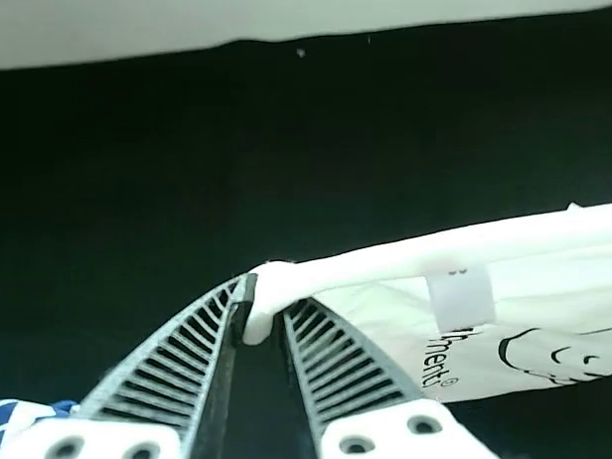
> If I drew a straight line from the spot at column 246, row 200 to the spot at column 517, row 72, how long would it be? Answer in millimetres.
Close to 317 mm.
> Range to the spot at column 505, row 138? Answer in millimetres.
451 mm.
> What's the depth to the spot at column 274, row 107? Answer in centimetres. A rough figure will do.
I'd estimate 50 cm.
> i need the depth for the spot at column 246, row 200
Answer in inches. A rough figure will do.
It's roughly 18 in from the lens.
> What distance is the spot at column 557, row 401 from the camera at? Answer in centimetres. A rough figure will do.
Roughly 33 cm from the viewpoint.
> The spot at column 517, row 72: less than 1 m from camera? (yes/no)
Yes.
